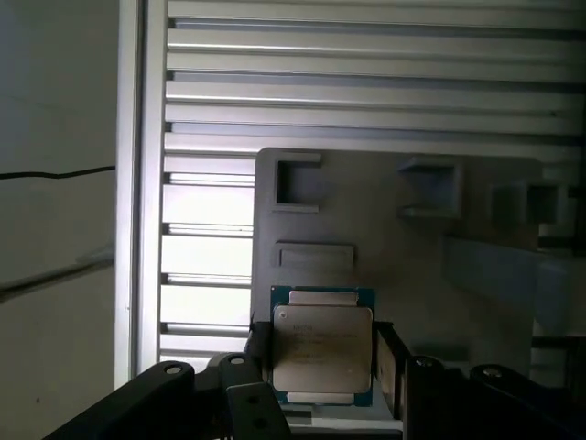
Hey, which is nearer the camera, the surface at column 411, row 396 or the surface at column 432, row 201?
the surface at column 411, row 396
please estimate depth for the surface at column 26, row 64
Roughly 44.0 inches from the viewpoint.
How far apart are the surface at column 89, row 62 and the surface at column 411, row 396 in real space, point to point?
About 52.5 inches.
Which has the larger distance to the camera, the surface at column 331, row 19 or the surface at column 89, row 62?
That's the surface at column 89, row 62.
How far from the camera would you say the surface at column 558, row 181 is?
Looks like 9.2 inches.
